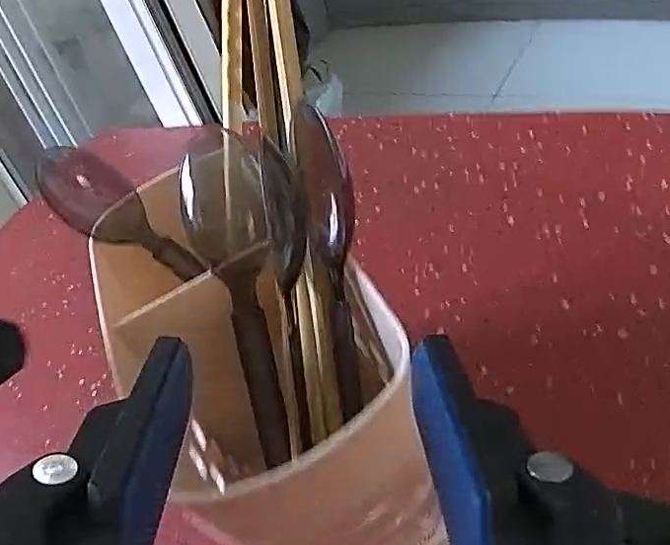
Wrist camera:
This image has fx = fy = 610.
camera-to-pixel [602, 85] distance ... 1.376 m.
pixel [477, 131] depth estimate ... 0.430 m.
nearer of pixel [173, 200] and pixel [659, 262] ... Pixel [173, 200].
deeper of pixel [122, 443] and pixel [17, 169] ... Pixel [17, 169].
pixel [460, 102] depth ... 1.503 m.
